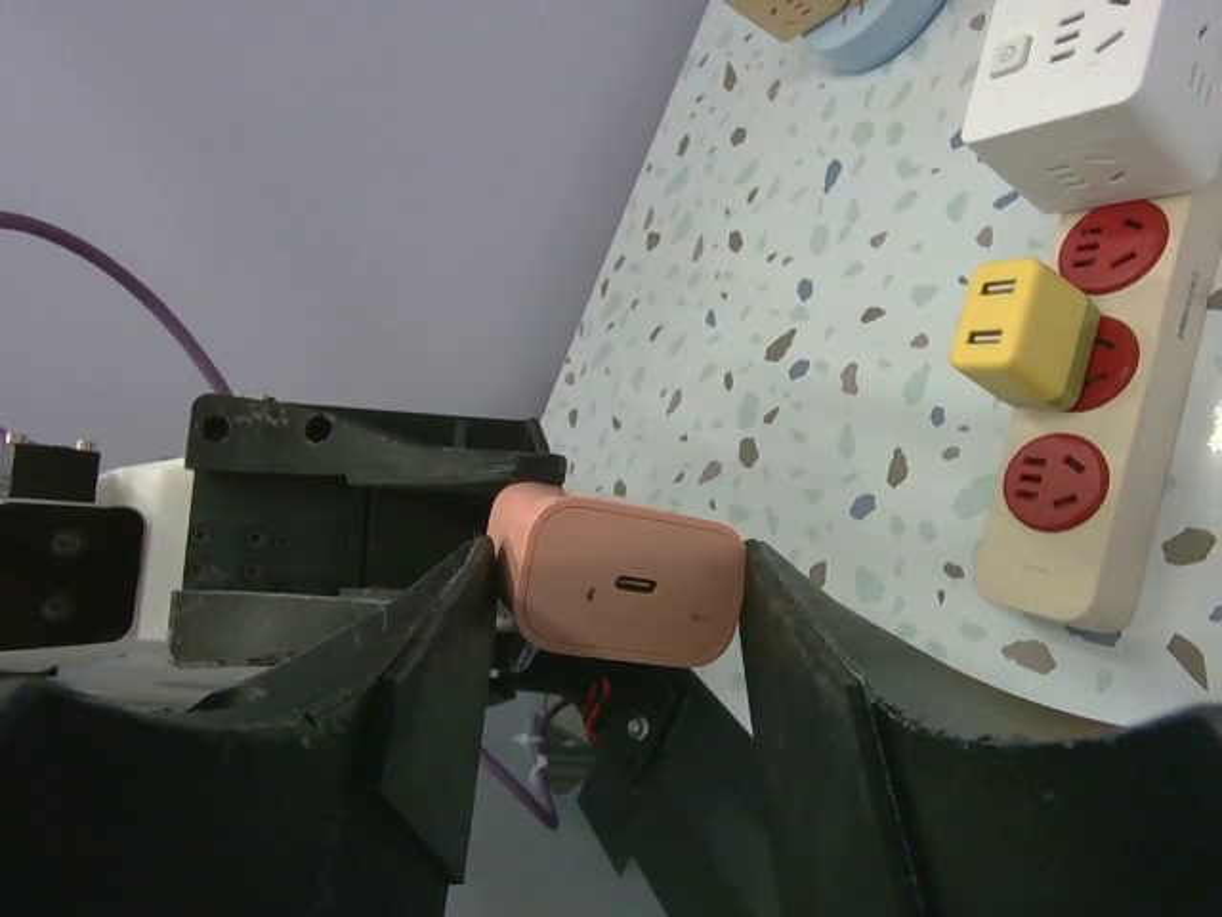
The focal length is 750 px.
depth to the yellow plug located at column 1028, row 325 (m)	0.242
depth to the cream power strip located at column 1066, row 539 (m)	0.260
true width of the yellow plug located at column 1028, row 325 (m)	0.048
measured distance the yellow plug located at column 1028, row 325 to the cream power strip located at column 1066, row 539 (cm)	7.7
